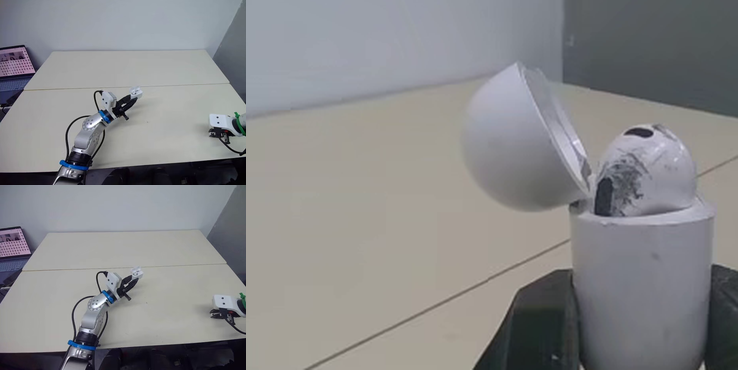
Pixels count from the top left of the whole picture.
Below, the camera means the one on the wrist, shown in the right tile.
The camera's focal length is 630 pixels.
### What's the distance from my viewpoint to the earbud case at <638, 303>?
7.7 centimetres

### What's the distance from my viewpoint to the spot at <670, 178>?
7.8 centimetres

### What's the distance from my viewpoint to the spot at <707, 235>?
7.8 centimetres

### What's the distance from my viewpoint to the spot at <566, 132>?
8.7 centimetres

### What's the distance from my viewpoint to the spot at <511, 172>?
8.4 centimetres

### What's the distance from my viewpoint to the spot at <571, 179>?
8.2 centimetres

